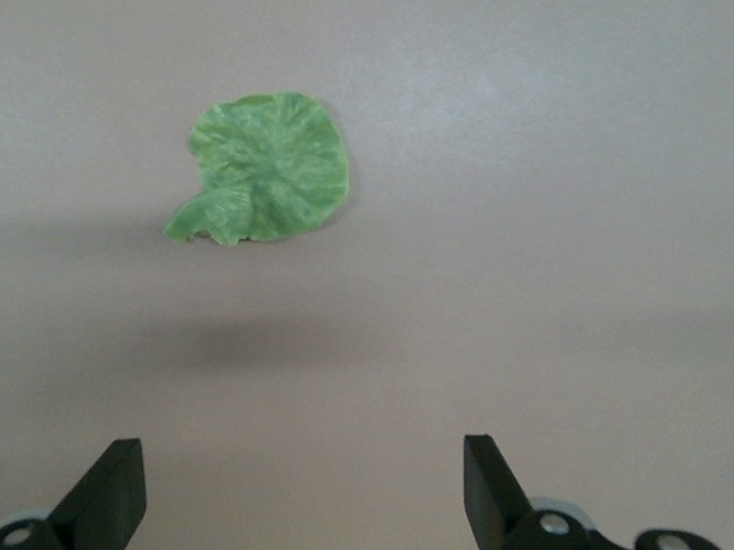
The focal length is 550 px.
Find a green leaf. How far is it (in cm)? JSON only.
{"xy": [270, 152], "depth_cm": 38.4}
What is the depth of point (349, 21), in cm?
37.0
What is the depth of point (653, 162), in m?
0.383
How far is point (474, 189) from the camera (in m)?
0.388
